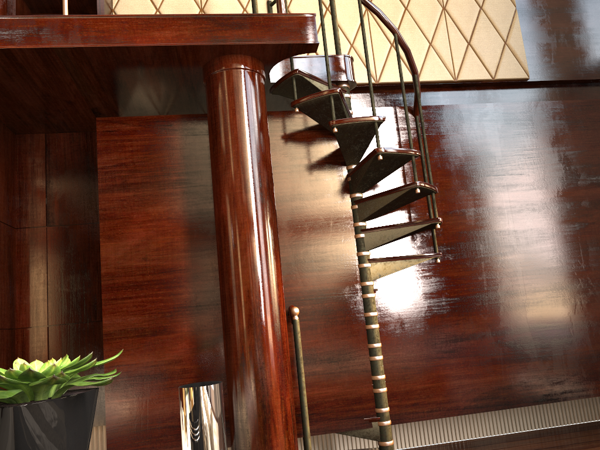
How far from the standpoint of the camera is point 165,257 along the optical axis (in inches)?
108

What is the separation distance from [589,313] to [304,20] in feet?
7.56

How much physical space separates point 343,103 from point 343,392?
153 cm

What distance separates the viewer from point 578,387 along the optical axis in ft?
9.63

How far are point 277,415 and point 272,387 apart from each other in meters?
0.13

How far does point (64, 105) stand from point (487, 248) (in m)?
2.57

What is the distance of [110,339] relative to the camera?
2.63 metres

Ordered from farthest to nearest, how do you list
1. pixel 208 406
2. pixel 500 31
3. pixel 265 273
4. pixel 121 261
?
pixel 500 31, pixel 121 261, pixel 265 273, pixel 208 406

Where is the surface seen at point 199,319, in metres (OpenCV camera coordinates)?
(-0.52, 0.49, 2.71)

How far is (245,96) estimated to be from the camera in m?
2.58

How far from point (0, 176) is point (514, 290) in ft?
10.0

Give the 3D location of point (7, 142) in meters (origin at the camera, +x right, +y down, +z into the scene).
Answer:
(-1.78, -0.50, 3.16)

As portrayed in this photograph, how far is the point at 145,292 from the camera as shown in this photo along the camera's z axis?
8.86ft

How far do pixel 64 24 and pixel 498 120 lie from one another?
2455mm

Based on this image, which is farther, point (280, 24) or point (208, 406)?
point (280, 24)

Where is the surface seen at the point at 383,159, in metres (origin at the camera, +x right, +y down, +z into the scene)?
(0.43, -0.34, 2.66)

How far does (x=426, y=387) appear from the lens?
2.81m

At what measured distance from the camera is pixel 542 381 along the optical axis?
2.91 meters

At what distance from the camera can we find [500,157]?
10.3 feet

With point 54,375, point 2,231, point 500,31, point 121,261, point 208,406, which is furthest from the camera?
point 500,31

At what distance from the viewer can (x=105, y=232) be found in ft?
8.95

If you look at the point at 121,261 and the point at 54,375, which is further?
the point at 121,261

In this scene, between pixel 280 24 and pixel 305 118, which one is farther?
pixel 305 118
